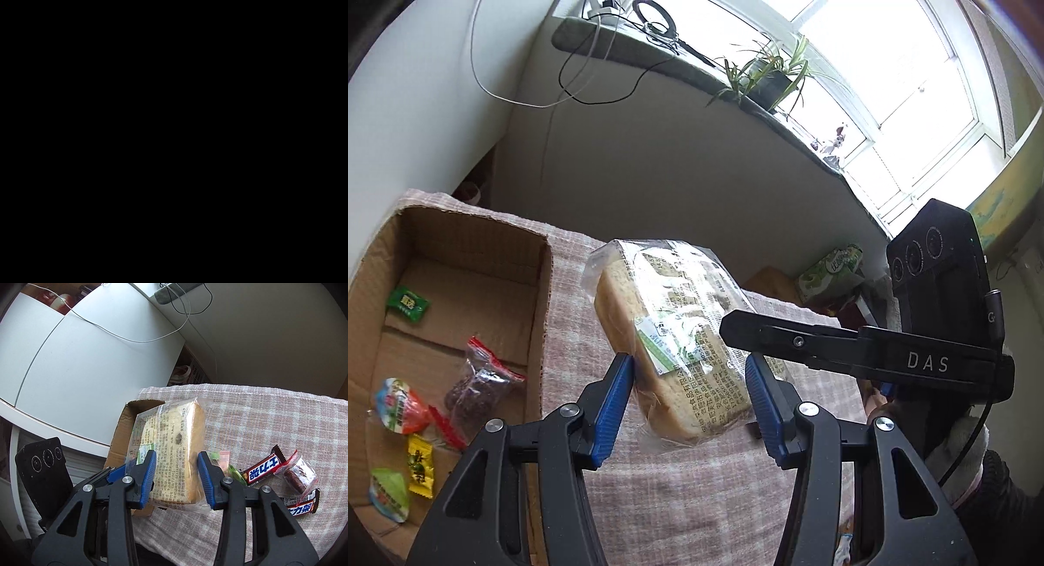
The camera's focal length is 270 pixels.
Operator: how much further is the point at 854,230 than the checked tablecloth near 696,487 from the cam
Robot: The difference in camera distance, the point at 854,230 minus the checked tablecloth near 696,487, is 0.637 metres.
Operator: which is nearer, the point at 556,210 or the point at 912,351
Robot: Comparing the point at 556,210 with the point at 912,351, the nearer to the camera is the point at 912,351.
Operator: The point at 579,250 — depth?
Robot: The range from the camera to the point at 579,250 is 0.274 metres.
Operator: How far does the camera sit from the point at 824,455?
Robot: As far as I can tell, the point at 824,455 is 0.053 metres from the camera.
